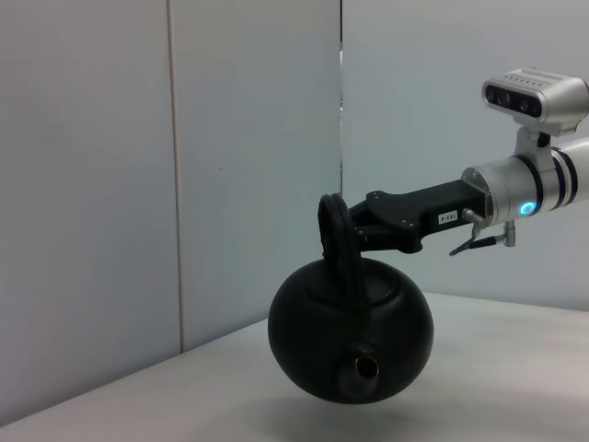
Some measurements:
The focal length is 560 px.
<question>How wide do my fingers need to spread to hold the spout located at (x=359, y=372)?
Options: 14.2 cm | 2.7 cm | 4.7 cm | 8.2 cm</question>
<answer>2.7 cm</answer>
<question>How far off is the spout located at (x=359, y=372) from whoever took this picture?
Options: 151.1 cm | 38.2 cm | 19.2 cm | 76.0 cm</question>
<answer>38.2 cm</answer>
